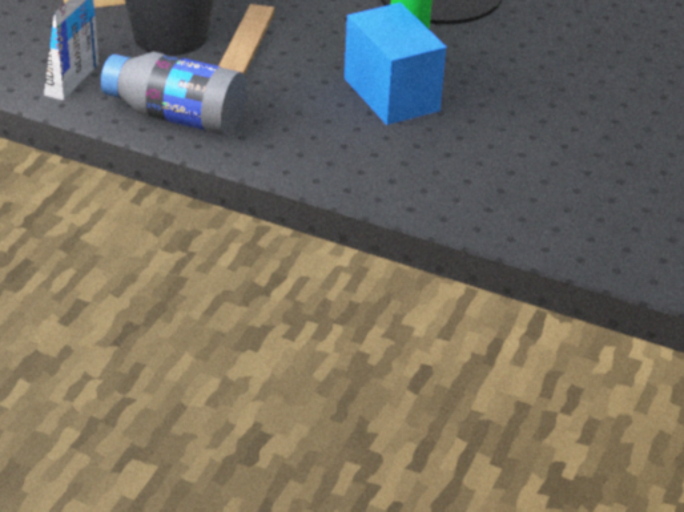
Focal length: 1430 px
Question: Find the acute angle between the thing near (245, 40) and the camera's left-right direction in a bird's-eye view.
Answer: 78 deg.

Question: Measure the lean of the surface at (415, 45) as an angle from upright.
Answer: 90 deg.

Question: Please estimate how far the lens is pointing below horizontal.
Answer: 40 deg.

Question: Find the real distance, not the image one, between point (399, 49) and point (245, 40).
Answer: 150 mm.

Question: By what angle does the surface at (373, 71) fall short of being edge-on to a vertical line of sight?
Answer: 0 deg.

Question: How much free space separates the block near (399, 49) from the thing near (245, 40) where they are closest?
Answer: 73 mm.

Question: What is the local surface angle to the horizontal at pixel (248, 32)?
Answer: 0 deg.

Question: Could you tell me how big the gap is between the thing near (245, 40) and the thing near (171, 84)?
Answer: 19 mm.

